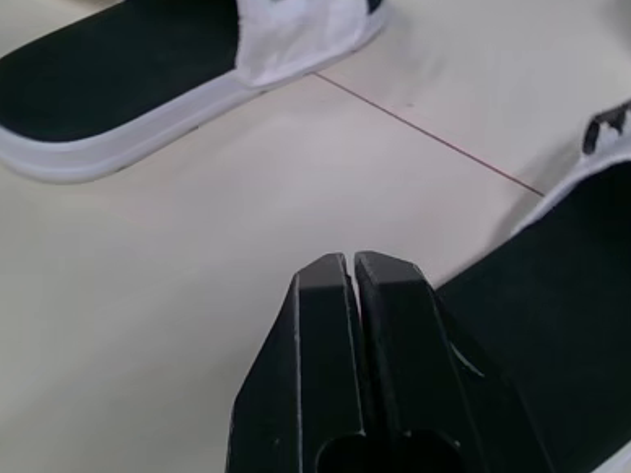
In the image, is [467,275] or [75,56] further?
[75,56]

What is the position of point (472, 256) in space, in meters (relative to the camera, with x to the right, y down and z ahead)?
(0.062, 0.008, 0.255)

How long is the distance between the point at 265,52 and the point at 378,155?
0.077 m

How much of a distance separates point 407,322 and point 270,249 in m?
0.173

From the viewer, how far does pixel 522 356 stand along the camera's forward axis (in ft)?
0.613

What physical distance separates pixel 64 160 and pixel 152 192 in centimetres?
3.7

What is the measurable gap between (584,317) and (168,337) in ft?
0.435

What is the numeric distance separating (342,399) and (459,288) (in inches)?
5.71

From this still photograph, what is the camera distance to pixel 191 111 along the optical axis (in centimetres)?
28.4

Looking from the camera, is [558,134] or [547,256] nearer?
[547,256]

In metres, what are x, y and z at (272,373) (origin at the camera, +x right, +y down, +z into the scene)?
(-0.005, 0.015, 0.070)

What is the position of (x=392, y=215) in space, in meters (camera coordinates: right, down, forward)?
(0.032, -0.009, 0.265)

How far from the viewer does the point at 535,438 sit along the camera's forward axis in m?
0.064

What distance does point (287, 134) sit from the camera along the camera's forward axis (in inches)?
11.36

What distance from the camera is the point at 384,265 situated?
0.285ft

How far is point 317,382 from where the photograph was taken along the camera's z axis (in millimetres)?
66

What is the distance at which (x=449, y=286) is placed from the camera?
205 mm

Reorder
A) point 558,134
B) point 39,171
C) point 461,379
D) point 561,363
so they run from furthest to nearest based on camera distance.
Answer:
point 558,134 > point 39,171 > point 561,363 > point 461,379

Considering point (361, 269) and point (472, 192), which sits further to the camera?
point (472, 192)

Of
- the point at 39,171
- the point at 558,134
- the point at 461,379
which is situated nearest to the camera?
the point at 461,379

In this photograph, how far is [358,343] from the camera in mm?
72

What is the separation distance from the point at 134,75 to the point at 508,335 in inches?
7.76

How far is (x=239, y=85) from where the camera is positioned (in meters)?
0.302
